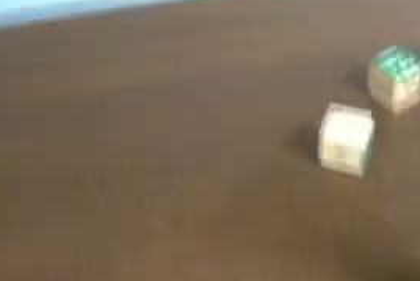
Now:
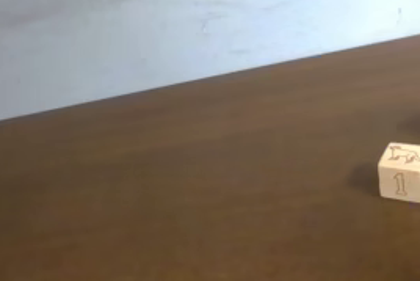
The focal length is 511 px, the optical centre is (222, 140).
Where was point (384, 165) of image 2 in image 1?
[328, 137]
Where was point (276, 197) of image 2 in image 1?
[214, 159]
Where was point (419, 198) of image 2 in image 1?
[358, 169]
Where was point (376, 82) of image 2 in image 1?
[315, 25]
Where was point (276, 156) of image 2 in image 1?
[213, 109]
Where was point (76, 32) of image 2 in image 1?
out of view
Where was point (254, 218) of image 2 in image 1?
[193, 185]
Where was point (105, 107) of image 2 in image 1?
[18, 33]
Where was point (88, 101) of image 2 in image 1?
out of view
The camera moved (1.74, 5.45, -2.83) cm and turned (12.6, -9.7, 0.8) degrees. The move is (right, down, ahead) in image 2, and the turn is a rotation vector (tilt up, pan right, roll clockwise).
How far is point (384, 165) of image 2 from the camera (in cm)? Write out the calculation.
Same point in image 1: (328, 137)
Lens distortion: small
Corrected for the turn = (328, 137) rotated by (-12.6, 9.7, -0.8) degrees = (427, 252)
Disparity in y = 252 - 165 = 87 px
Pixels from centre = 252 - 140 = 112 px
Depth = (focal length * move down - pixels from centre * move ahead) / disparity = (511 * 5.45 - 112 * (-2.83)) / 87 = (2784.95 - (-316.96)) / 87 = 3101.91 / 87 = 35.7 cm
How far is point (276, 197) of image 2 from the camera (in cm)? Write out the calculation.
Same point in image 1: (214, 159)
Lens distortion: small
Corrected for the turn = (214, 159) rotated by (-12.6, 9.7, -0.8) degrees = (304, 275)
Disparity in y = 275 - 197 = 78 px
Pixels from centre = 275 - 140 = 135 px
Depth = (focal length * move down - pixels from centre * move ahead) / disparity = (511 * 5.45 - 135 * (-2.83)) / 78 = (2784.95 - (-382.05)) / 78 = 3167 / 78 = 40.6 cm
